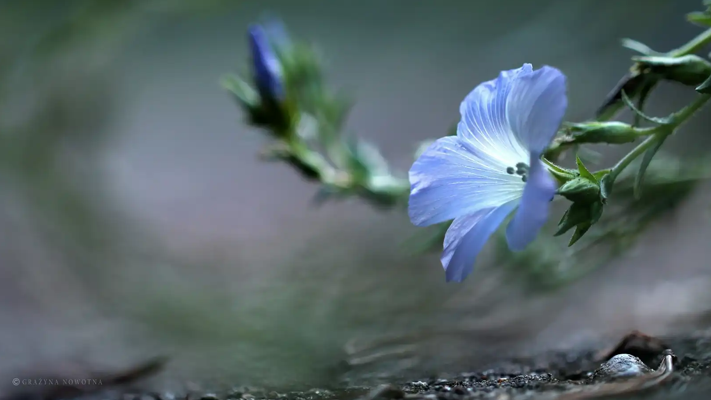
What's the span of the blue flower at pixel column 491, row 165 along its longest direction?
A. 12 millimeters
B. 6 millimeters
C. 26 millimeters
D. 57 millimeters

C. 26 millimeters

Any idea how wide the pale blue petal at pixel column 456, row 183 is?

12 millimeters

